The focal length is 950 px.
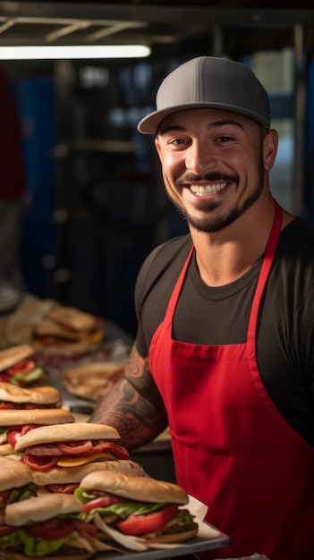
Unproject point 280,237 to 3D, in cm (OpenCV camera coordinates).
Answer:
(34, -12, 264)

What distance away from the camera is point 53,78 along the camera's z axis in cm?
891

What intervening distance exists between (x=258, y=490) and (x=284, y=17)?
2128mm

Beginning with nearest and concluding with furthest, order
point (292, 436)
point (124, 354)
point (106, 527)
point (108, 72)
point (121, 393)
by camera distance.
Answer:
1. point (106, 527)
2. point (292, 436)
3. point (121, 393)
4. point (124, 354)
5. point (108, 72)

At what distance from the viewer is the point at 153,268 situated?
9.86 ft

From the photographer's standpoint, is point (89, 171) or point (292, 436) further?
point (89, 171)

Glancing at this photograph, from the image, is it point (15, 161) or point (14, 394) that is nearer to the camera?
point (14, 394)

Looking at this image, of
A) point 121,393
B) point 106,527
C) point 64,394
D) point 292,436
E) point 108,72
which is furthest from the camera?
point 108,72

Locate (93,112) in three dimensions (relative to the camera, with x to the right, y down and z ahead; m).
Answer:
(-0.53, -1.41, 7.98)

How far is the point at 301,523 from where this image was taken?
256 cm

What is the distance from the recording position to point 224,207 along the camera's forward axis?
8.44 feet

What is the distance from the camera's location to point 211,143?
2.55 m

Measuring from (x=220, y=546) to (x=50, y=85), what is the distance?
24.8ft

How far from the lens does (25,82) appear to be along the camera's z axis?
9336 millimetres

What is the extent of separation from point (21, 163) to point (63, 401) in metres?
4.85

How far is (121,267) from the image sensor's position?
7.72 m

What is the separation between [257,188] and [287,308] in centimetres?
36

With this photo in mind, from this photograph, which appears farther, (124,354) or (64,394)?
(124,354)

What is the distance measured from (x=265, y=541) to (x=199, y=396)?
16.9 inches

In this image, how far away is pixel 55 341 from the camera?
4656 millimetres

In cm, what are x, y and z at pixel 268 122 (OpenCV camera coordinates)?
(31, -44, 266)

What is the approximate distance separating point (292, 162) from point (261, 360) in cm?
218

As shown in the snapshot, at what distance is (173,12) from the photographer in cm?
369
